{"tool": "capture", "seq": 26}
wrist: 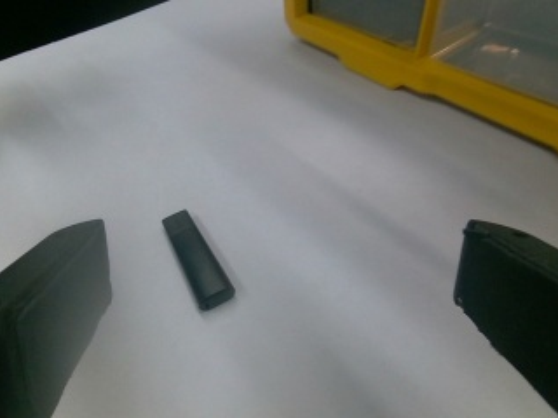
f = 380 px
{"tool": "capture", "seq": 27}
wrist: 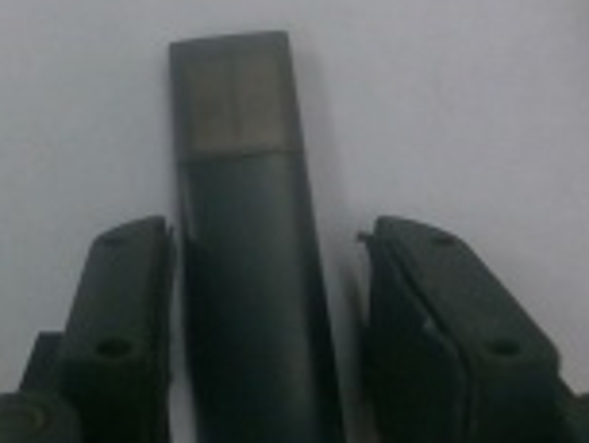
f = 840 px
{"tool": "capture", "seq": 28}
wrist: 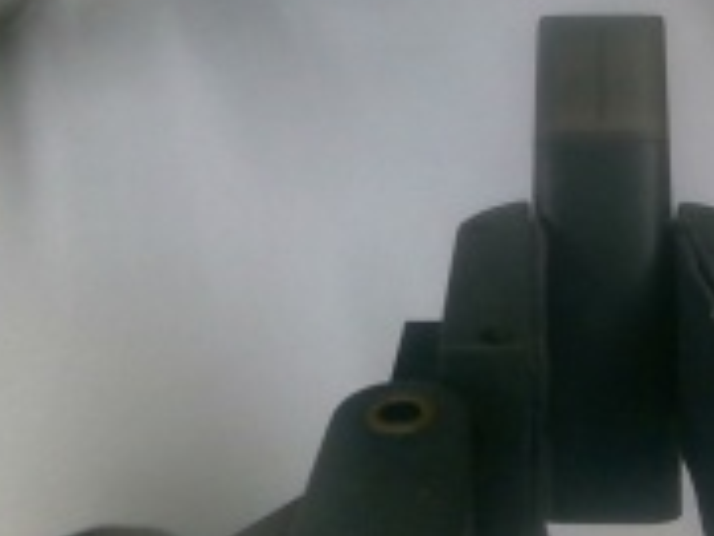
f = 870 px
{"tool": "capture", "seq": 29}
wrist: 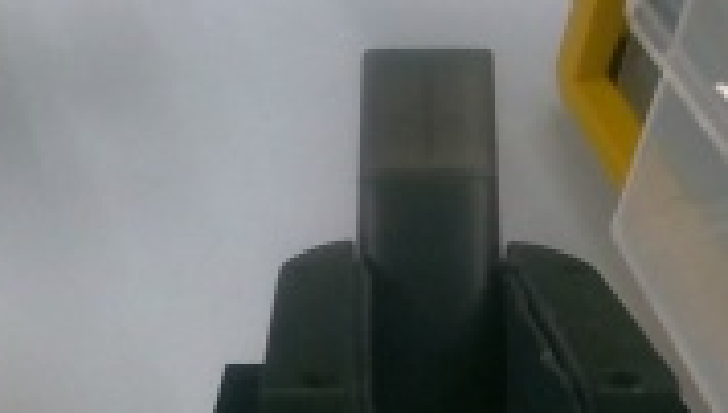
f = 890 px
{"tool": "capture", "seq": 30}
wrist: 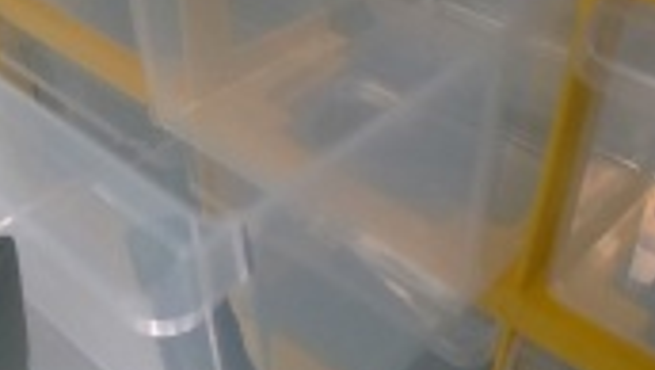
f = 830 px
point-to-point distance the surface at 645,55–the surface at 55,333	0.27 metres
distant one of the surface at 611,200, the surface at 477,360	the surface at 477,360
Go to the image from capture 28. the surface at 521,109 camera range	0.29 metres
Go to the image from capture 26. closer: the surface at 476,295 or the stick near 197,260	the surface at 476,295
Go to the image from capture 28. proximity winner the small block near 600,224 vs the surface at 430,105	the small block near 600,224
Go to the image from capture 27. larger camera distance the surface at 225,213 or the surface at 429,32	the surface at 429,32
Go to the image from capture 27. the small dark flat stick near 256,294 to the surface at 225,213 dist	0.01 metres
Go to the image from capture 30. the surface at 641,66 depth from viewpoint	0.16 metres
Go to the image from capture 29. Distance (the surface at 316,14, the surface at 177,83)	0.08 metres
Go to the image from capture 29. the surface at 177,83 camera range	0.39 metres
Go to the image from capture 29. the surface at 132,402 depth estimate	0.30 metres
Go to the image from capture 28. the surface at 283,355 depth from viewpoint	0.26 metres
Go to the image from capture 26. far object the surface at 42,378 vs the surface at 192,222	the surface at 192,222
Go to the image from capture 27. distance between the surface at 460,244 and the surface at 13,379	0.06 metres
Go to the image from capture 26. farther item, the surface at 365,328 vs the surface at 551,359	the surface at 365,328
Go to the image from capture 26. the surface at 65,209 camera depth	0.23 metres
